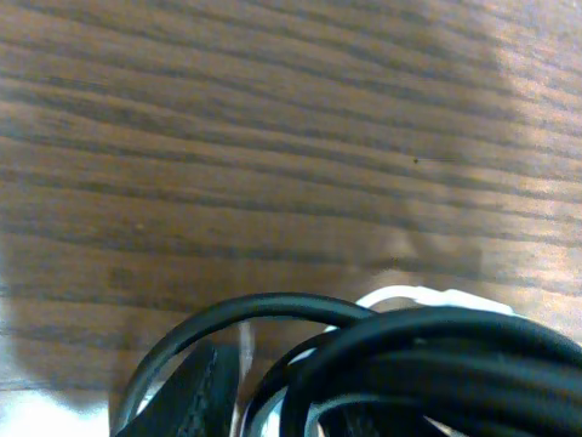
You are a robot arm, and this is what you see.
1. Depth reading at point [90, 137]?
About 0.078 m
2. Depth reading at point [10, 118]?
About 0.072 m
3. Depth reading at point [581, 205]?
About 0.139 m
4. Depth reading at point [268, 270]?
About 0.098 m
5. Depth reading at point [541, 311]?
About 0.141 m
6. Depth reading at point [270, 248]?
About 0.097 m
